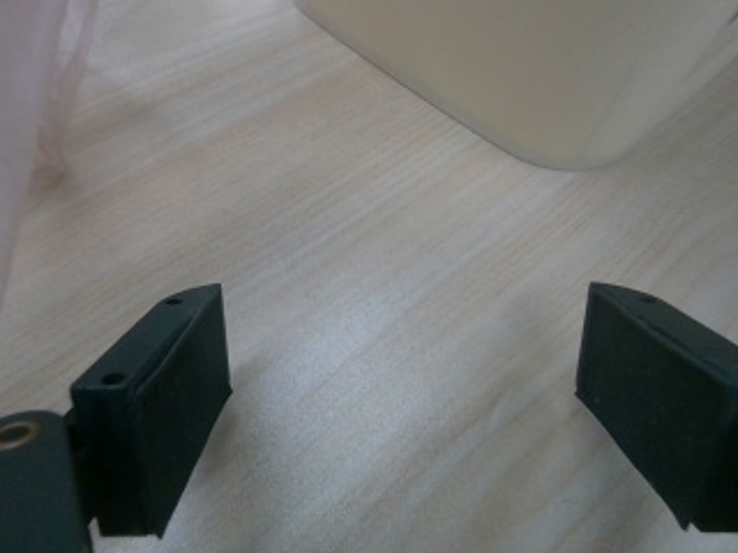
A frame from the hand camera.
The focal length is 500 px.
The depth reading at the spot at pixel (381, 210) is 138 millimetres.
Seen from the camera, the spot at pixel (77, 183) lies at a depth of 140 millimetres.
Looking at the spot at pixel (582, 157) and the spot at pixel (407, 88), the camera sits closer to the spot at pixel (582, 157).
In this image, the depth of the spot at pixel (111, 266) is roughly 126 millimetres.
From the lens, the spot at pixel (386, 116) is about 158 millimetres away.
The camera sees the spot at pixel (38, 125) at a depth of 151 millimetres.
